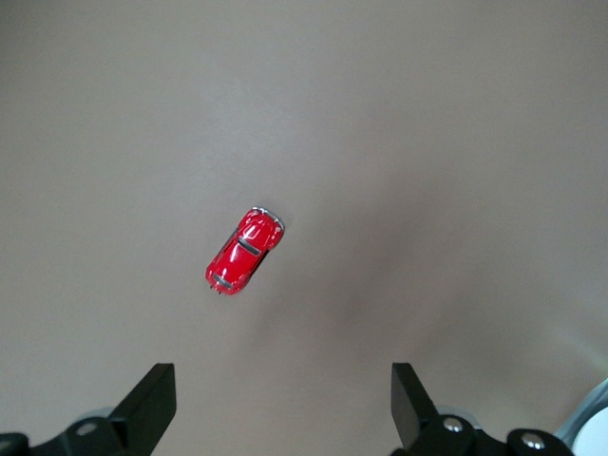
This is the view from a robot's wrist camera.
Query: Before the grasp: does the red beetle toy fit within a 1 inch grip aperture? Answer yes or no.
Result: no
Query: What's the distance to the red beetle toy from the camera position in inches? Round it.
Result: 16 inches
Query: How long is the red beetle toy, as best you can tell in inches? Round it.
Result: 4 inches
